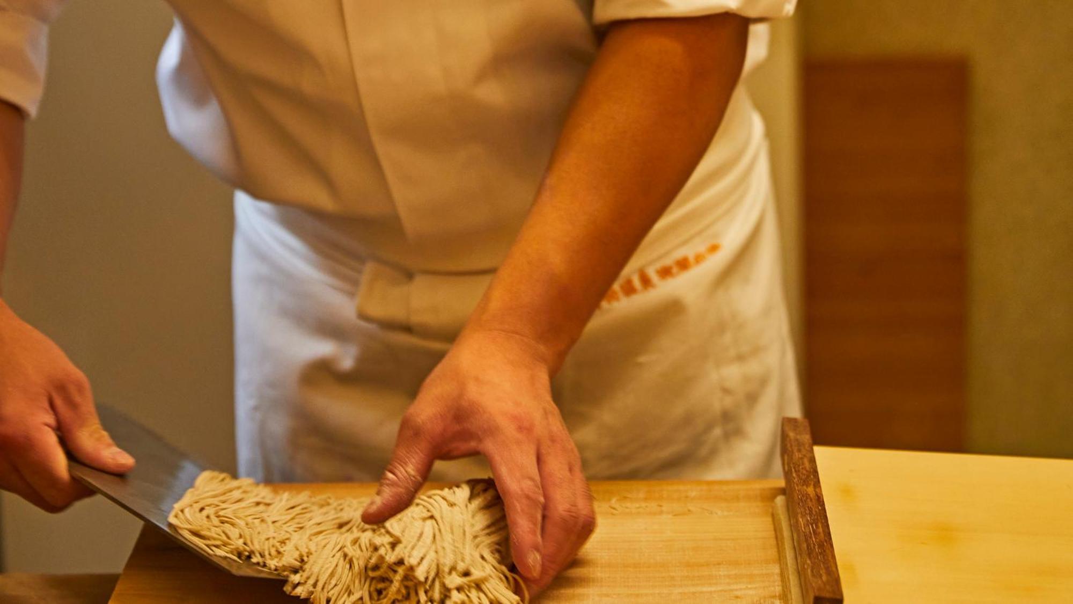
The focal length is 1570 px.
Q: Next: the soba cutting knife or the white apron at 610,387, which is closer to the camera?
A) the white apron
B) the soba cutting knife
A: B
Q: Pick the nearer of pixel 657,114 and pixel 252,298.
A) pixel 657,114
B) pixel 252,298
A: A
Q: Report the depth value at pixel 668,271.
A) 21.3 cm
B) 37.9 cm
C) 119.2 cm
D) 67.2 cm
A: C
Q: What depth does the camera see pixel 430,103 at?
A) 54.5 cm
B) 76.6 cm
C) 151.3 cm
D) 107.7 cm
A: D
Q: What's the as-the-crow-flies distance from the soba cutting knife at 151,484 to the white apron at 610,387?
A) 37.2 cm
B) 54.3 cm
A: A
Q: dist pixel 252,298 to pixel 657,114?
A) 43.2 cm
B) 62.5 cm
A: A
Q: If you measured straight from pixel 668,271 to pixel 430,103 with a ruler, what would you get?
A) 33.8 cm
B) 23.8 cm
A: B
